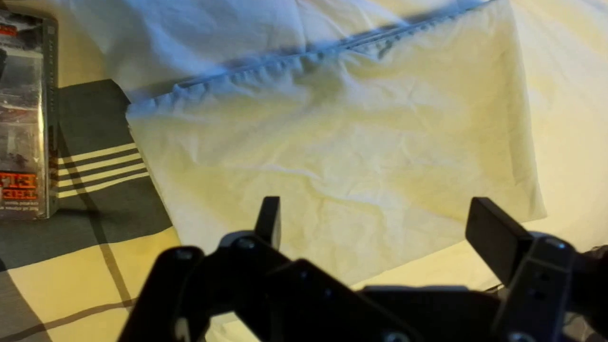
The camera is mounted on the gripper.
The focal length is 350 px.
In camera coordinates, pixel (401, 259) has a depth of 37.7 centimetres.
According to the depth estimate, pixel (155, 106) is 26.3 centimetres from the camera.
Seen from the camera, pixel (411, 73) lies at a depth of 31.5 centimetres.
